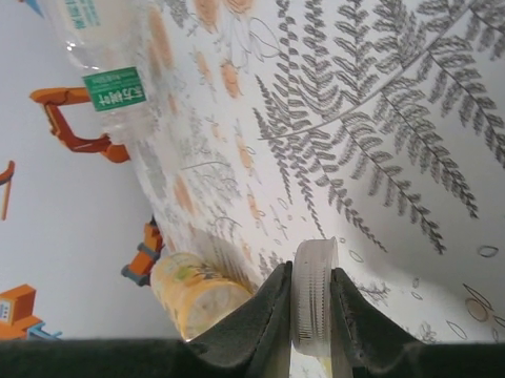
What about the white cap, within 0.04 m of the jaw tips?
yes

